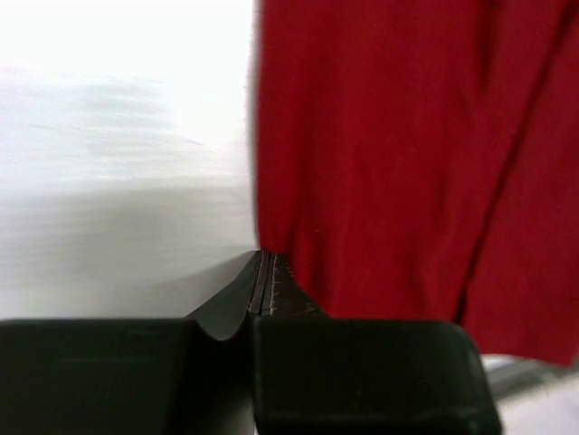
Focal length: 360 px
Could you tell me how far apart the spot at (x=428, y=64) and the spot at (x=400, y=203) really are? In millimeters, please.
Straight line: 61mm.
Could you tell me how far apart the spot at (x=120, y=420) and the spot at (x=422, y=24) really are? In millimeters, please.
Straight line: 166mm.
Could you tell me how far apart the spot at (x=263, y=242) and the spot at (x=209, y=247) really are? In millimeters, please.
Straight line: 22mm.
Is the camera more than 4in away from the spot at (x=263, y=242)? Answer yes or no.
Yes
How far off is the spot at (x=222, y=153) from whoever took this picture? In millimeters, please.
Approximately 132mm.
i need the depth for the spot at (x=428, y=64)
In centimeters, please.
It's 15.1cm away.
